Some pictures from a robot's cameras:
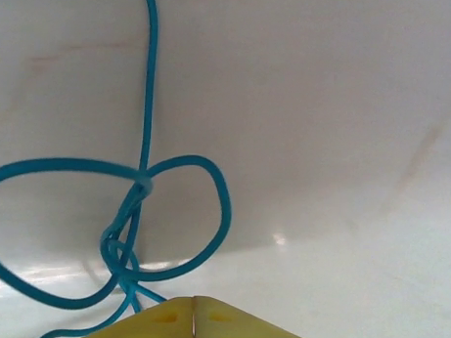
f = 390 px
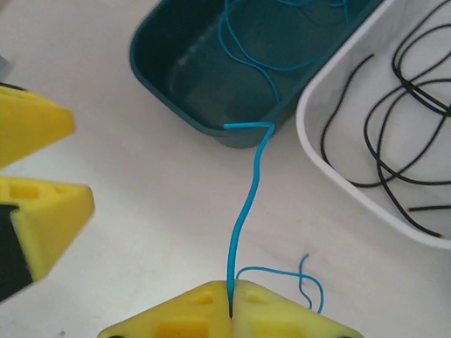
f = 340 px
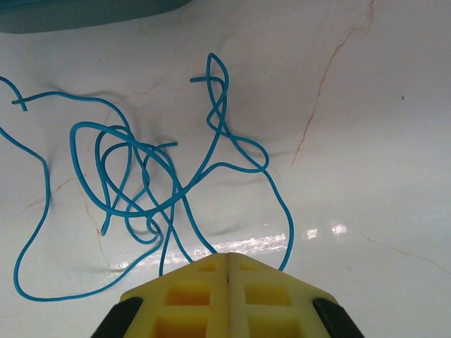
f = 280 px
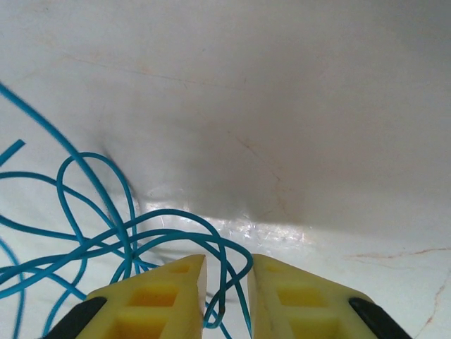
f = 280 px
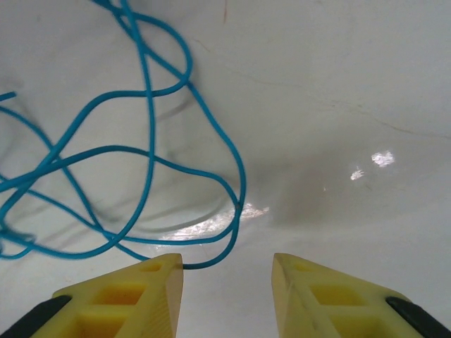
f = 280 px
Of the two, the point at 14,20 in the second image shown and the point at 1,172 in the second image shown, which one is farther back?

The point at 14,20 in the second image shown is the farther one.

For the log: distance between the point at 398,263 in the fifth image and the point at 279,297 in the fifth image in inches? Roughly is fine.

The distance is about 2 inches.

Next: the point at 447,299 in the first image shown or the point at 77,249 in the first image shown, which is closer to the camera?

It's the point at 77,249 in the first image shown.

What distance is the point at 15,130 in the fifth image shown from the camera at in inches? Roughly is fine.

It's about 4 inches away.

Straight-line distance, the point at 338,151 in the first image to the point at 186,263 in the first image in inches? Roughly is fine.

They're about 2 inches apart.

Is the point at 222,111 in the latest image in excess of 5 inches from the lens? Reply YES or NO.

NO.

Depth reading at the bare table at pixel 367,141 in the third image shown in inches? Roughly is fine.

The depth is 6 inches.

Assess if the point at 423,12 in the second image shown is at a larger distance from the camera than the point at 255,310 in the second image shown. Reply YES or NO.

YES.

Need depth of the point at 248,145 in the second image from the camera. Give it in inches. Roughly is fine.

About 12 inches.

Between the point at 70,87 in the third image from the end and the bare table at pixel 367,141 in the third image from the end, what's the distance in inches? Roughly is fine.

They're about 6 inches apart.

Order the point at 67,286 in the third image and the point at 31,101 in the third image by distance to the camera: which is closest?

Pretty sure it's the point at 31,101 in the third image.

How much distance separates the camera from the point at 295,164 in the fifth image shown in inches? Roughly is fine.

Looks like 4 inches.

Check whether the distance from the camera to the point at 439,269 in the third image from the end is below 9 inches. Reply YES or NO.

YES.

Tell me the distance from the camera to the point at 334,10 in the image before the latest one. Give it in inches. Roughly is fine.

About 3 inches.

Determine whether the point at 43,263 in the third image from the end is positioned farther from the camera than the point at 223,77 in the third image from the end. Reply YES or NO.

YES.

